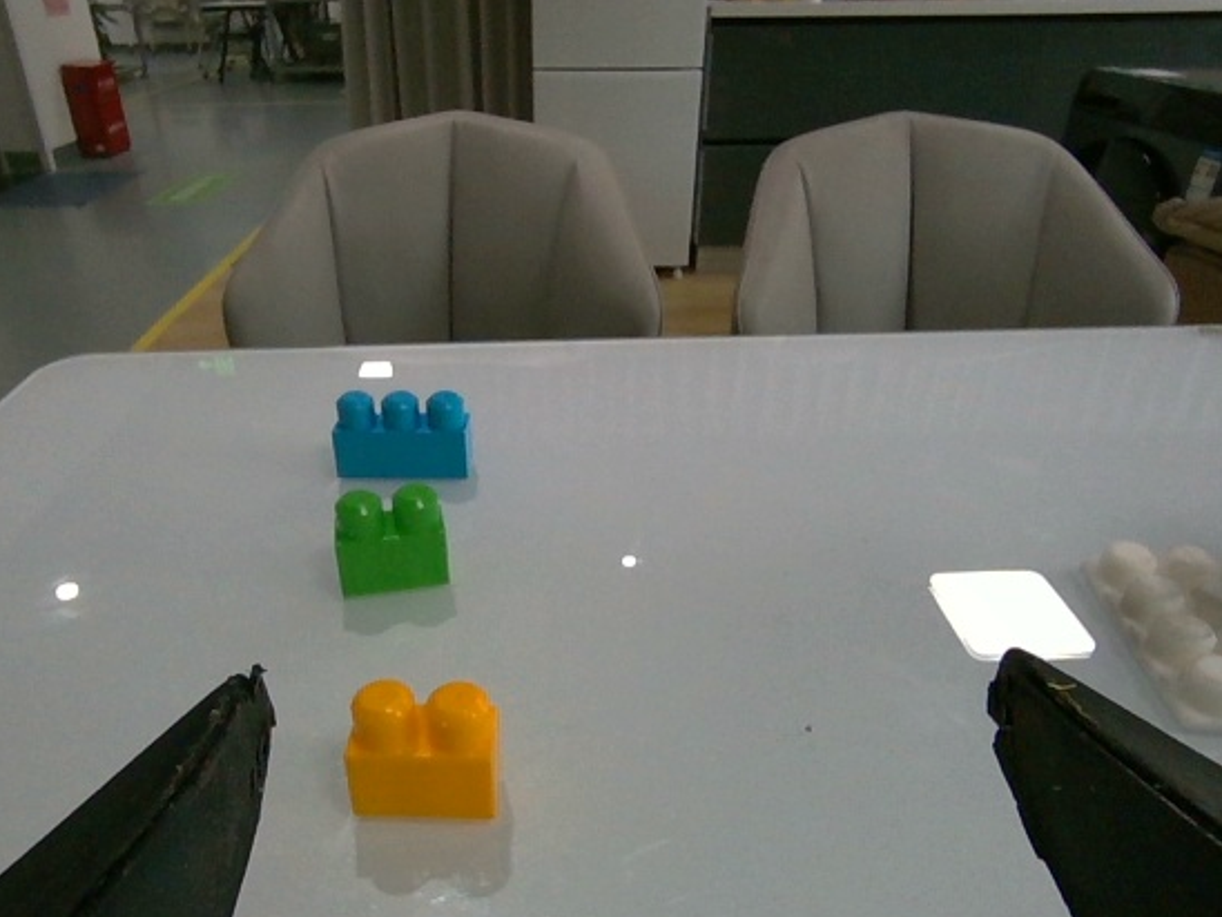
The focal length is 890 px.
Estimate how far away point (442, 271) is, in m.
1.056
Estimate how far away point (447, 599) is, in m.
0.527
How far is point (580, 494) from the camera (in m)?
0.628
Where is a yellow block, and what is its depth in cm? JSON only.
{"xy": [427, 753], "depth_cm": 36.8}
